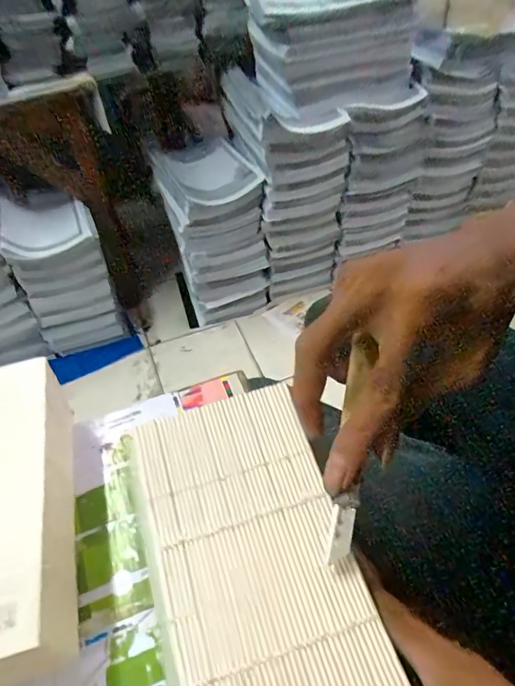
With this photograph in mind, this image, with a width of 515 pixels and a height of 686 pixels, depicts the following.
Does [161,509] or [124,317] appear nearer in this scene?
[161,509]

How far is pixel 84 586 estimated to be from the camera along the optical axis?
1.091ft

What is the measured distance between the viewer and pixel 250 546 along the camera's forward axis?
19.4cm

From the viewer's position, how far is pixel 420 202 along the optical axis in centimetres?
137.8

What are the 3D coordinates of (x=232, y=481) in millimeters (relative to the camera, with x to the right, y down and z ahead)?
(-12, 67, 211)

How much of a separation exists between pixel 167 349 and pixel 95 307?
0.853 ft

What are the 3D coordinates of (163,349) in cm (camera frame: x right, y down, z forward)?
(-30.6, 2.2, 142.6)

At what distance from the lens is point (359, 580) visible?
183mm

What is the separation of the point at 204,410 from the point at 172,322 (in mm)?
1347

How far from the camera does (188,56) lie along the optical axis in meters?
1.038

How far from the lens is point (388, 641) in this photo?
0.169 m

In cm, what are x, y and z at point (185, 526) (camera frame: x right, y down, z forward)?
(-3.3, 8.4, 19.9)

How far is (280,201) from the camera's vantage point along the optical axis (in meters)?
1.190

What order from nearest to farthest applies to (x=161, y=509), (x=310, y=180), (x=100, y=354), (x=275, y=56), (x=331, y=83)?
(x=161, y=509) → (x=275, y=56) → (x=331, y=83) → (x=310, y=180) → (x=100, y=354)

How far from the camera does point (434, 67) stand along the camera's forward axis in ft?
3.647

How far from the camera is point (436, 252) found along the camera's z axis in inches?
61.44

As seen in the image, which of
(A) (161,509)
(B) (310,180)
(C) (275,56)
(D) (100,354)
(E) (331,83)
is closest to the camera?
(A) (161,509)

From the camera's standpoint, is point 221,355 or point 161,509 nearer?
point 161,509

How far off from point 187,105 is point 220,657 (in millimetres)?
1300

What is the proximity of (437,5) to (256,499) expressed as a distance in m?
1.279

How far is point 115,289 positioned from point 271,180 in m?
0.594

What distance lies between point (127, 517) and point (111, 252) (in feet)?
3.445

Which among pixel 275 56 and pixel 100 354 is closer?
pixel 275 56
